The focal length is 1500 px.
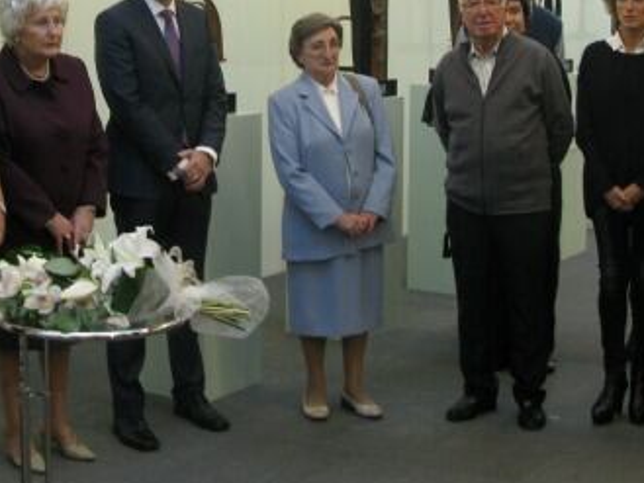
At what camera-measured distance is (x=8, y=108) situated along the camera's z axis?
4333 mm

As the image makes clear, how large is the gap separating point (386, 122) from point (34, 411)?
1.57 m

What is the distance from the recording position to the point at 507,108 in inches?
195

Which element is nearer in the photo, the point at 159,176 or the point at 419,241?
the point at 159,176

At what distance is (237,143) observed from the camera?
17.8 feet

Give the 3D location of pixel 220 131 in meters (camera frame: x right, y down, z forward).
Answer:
(-0.34, -0.37, 5.03)

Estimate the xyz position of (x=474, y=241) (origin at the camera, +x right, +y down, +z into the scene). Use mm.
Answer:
(517, 0, 5097)

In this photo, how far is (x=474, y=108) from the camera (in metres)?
5.00

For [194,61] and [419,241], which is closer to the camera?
[194,61]

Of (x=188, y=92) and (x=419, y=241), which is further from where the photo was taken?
(x=419, y=241)

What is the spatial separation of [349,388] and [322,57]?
1.18 m

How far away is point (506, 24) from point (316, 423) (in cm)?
160

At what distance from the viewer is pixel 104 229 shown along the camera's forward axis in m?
6.59

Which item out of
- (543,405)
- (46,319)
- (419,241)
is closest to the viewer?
(46,319)

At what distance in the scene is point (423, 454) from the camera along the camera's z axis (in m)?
4.83

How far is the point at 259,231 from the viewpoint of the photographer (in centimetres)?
562

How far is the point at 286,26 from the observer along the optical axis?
7793 millimetres

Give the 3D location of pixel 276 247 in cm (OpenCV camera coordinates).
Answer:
(-24, 3, 807)

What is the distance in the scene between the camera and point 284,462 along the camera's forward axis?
4.74 metres

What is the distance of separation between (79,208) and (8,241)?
24cm

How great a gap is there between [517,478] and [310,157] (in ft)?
4.19

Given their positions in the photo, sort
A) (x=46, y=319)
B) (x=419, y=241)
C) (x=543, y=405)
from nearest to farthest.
(x=46, y=319)
(x=543, y=405)
(x=419, y=241)

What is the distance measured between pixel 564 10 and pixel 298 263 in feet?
19.7
